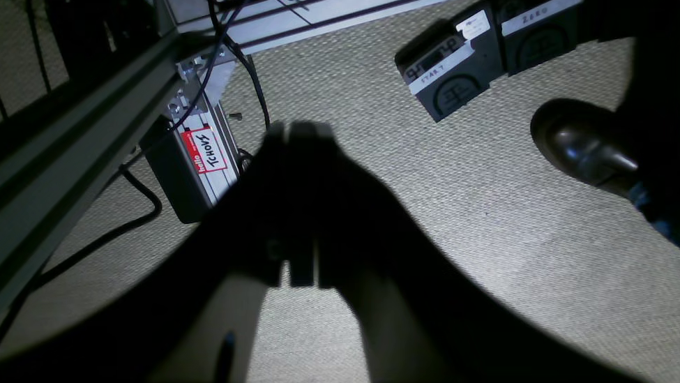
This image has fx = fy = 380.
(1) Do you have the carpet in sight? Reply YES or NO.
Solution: YES
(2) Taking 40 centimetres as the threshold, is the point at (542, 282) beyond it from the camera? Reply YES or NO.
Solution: YES
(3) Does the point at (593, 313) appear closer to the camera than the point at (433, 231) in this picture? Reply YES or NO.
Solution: NO
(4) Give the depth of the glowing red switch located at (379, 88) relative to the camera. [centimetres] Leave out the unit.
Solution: Not found
